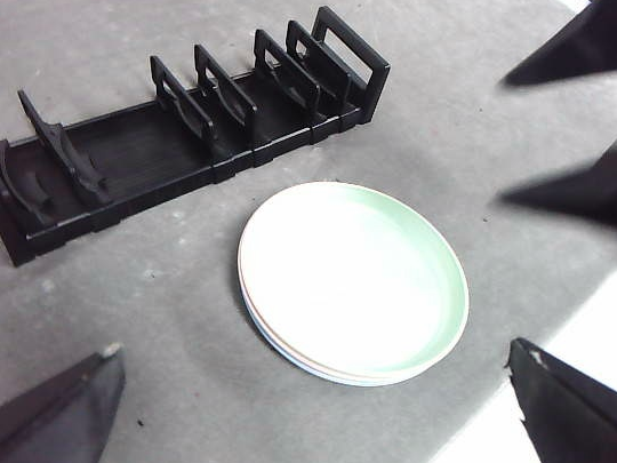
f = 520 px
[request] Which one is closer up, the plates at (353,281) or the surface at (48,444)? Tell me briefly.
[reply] The surface at (48,444), I think.
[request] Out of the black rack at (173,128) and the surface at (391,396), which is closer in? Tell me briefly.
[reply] Looks like the surface at (391,396).
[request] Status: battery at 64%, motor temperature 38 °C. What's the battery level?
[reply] The battery is at 64%.
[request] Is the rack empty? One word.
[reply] Yes
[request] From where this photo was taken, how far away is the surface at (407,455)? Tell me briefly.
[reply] 15.7 in, roughly.
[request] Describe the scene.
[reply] A small stack of round, shallow plates sits on a grey surface, with a pale green one on top. Behind it is a black rack with upright dividers and nothing in its slots. Dark, blurry gripper parts show at the edges of the view.
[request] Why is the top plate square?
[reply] The top plate is actually round, not square.
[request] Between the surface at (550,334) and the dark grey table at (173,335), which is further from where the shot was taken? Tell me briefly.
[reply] The more distant is the surface at (550,334).
